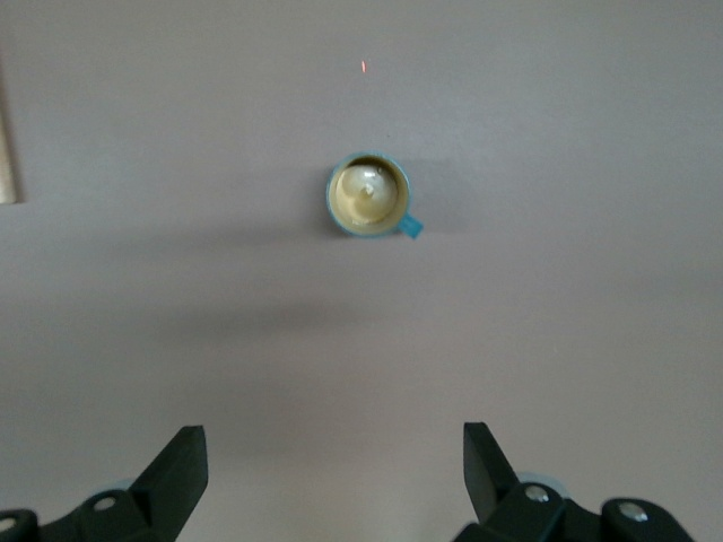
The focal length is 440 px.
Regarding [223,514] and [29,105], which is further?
[223,514]

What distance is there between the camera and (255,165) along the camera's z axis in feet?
1.67

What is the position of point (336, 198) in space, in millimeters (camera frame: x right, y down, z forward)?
(-32, -85, 499)

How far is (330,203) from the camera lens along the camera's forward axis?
0.48m

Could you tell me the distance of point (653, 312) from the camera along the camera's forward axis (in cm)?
54.4

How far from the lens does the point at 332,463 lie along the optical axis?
1.927 ft

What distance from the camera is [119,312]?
0.55m

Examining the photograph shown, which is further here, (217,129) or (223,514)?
(223,514)

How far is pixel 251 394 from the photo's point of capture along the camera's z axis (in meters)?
0.57

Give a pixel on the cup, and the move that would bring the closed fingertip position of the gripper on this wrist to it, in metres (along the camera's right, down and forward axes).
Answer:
(367,195), offset (0.015, -0.150, 0.349)

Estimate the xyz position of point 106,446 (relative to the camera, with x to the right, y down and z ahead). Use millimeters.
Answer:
(-347, 234, 583)

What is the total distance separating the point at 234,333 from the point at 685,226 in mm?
568

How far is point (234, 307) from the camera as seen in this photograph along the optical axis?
0.54 m

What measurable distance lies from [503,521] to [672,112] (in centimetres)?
56.9

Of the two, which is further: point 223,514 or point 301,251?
point 223,514

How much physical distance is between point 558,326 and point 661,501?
0.30 meters

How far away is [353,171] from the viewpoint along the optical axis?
50.7cm

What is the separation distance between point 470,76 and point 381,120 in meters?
0.11
